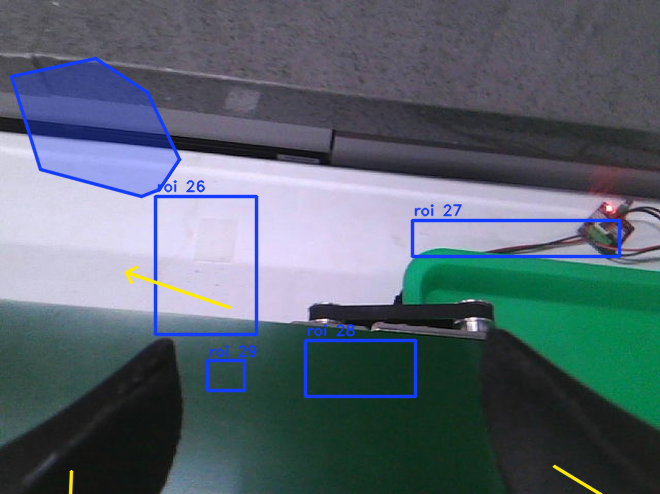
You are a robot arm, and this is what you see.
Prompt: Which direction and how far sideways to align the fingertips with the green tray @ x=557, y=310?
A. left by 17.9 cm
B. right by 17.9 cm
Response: B.

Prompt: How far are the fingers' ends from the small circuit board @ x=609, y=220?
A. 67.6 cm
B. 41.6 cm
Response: B.

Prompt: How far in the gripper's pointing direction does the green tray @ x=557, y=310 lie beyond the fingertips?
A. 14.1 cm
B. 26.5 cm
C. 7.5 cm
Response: B.

